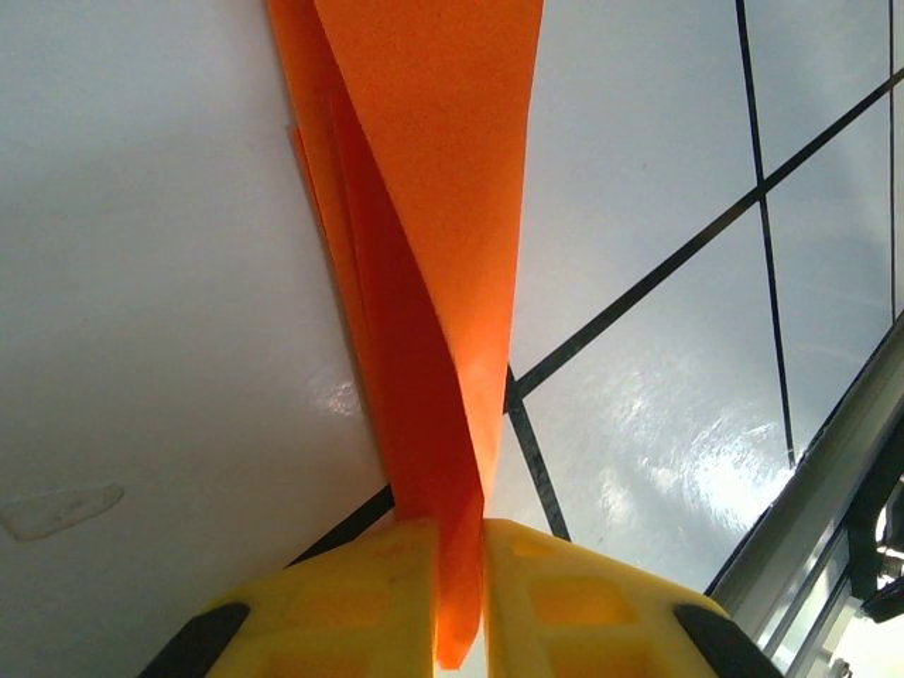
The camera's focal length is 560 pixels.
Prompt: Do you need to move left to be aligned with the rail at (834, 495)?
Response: no

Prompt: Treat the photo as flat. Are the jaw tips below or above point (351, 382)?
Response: below

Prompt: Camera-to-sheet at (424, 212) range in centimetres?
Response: 7.8 cm

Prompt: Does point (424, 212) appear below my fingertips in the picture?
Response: no

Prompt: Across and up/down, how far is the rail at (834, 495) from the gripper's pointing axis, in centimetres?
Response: right 15.3 cm / down 8.2 cm

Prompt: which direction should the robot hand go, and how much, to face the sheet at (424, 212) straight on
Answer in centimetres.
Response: left 0.5 cm / up 5.4 cm

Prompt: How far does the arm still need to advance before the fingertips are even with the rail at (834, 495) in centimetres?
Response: 10.5 cm

